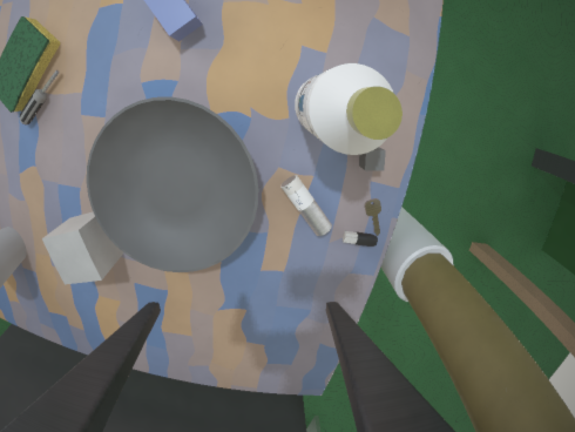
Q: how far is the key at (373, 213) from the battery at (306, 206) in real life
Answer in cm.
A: Roughly 8.5 cm
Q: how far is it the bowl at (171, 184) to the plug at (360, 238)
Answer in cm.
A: Roughly 22.1 cm
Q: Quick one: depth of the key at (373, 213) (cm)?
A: Roughly 33.5 cm
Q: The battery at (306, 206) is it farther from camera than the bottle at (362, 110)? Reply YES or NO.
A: YES
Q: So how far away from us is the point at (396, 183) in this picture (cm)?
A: Roughly 32.7 cm
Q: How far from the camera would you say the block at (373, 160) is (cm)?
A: Roughly 29.2 cm
